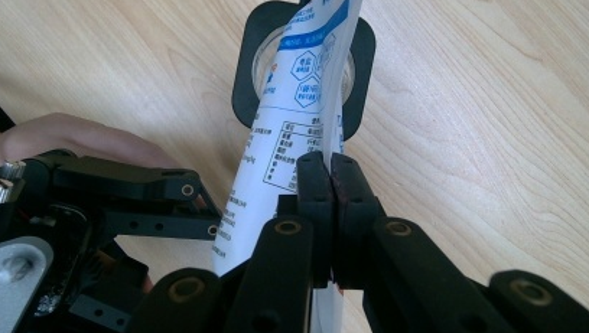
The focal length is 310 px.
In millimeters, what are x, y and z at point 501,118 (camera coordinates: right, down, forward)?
(167, -38, 249)

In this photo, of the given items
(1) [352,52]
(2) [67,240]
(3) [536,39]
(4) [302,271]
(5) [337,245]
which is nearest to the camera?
(4) [302,271]

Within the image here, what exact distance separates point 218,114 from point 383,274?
0.707 ft

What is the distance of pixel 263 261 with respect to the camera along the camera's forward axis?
6.2 cm

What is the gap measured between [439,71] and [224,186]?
0.647 feet

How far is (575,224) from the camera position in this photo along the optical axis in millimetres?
251

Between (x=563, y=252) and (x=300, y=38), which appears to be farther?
(x=563, y=252)

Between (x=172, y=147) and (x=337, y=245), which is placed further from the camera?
(x=172, y=147)

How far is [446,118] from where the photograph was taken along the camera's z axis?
0.821 ft

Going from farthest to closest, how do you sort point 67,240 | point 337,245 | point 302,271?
point 67,240 > point 337,245 > point 302,271

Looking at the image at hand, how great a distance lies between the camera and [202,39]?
0.254 m

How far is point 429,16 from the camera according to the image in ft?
0.812

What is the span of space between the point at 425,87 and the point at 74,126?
0.784 feet

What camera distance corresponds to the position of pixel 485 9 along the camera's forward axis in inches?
9.68

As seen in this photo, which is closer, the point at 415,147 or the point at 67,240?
the point at 67,240

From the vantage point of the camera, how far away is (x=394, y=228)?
75 mm

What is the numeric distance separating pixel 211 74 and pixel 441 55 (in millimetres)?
185

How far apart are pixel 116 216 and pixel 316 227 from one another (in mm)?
92

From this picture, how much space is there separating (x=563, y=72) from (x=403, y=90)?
12.8 centimetres

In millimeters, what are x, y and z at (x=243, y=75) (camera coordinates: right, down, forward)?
(-28, -50, 173)

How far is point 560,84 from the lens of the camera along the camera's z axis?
24.6 cm

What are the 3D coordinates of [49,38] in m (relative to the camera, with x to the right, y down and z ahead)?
(-0.200, -0.105, 0.257)

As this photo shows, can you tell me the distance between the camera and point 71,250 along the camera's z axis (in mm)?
122
